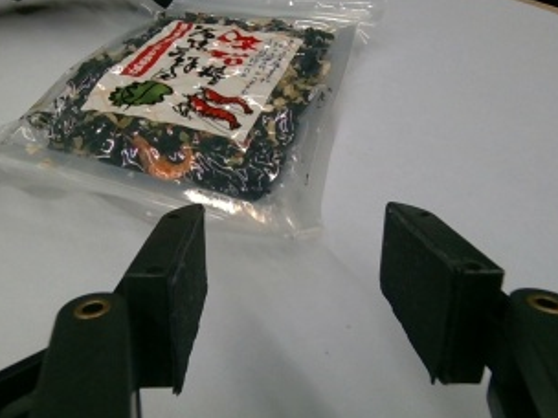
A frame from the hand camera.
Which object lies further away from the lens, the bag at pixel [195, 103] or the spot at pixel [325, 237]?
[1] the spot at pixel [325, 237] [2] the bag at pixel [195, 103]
[2] the bag at pixel [195, 103]
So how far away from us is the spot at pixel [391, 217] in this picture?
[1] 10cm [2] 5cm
[1] 10cm
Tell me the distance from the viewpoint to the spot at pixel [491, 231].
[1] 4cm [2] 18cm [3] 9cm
[2] 18cm
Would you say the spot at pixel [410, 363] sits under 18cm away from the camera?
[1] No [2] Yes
[2] Yes
